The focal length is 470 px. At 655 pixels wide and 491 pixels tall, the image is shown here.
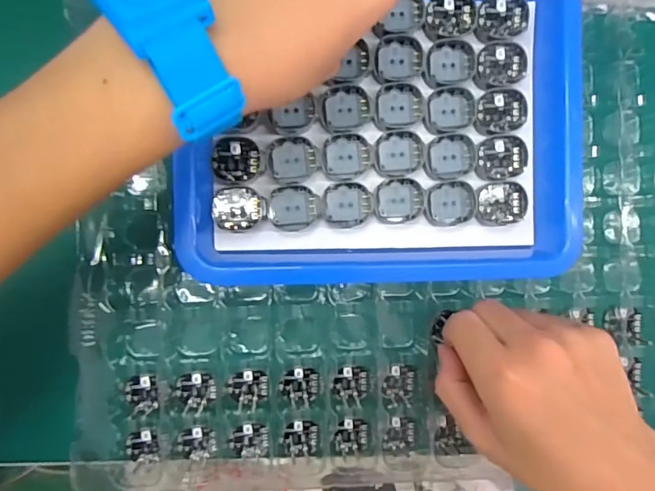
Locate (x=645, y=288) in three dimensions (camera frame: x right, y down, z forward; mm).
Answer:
(207, 28, 305)

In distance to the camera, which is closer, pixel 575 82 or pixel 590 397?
pixel 590 397

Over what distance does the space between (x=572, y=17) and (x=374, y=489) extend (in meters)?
0.332

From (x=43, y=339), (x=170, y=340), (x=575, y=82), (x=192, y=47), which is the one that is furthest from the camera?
(x=43, y=339)

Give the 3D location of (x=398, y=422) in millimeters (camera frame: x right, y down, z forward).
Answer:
(44, 111, 294)

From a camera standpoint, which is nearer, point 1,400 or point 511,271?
point 511,271

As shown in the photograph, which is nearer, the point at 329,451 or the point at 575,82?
the point at 575,82

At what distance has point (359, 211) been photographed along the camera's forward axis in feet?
0.847

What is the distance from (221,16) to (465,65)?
0.161 meters

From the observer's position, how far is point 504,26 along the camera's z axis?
26.1 centimetres

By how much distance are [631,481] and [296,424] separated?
0.569 ft

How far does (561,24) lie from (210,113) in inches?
8.25

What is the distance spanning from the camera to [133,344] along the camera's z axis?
0.283 m

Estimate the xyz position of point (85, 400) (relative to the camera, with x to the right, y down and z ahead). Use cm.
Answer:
(-13.6, 8.7, 26.3)

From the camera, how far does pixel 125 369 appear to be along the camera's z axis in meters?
0.260

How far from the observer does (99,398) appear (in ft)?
0.879

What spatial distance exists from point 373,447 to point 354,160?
17.6 cm

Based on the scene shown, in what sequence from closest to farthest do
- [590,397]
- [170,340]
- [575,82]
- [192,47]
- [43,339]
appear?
[192,47], [590,397], [575,82], [170,340], [43,339]

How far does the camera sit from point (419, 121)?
0.261 meters

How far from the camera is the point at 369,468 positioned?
0.359m

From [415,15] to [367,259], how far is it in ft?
0.450

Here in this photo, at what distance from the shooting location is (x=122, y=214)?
27.8 centimetres

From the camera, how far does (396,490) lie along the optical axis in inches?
13.64
